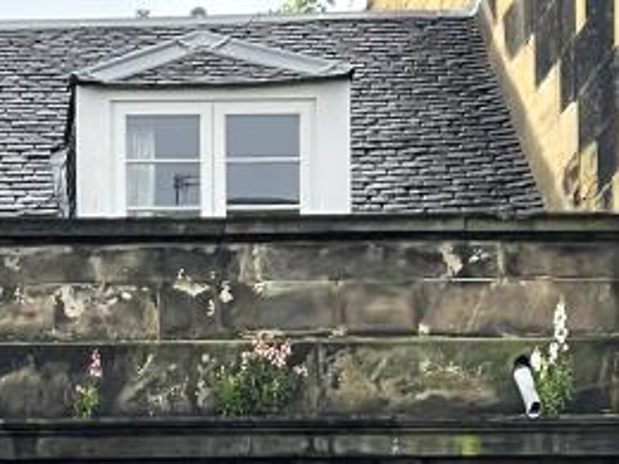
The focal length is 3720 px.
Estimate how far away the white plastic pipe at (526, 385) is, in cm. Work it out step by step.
Opposite edges: (519, 354), (533, 417)
Real size ≈ 32.1 cm
Size in pixels = sqrt((533 - 519)^2 + (417 - 354)^2) = 65 px
Depth = focal length * real size / size in pixels = 3720 * 32.1 / 65 = 1837.1 cm
